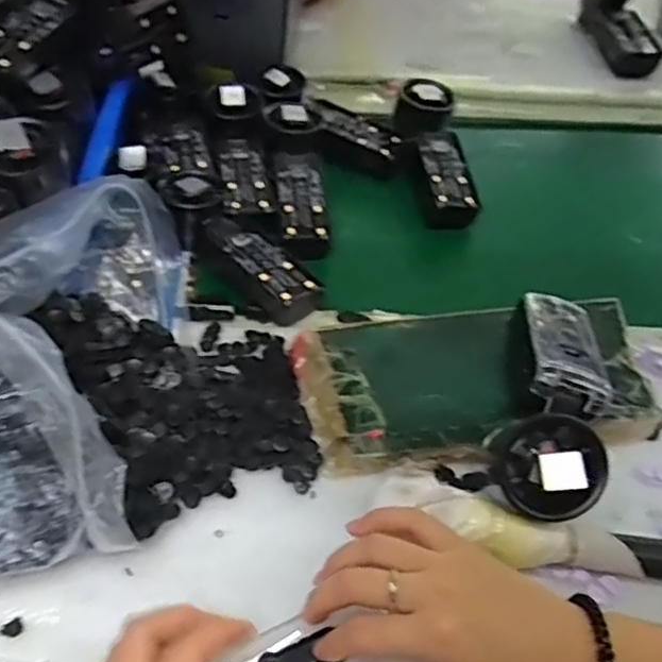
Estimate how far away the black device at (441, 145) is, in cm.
62.4
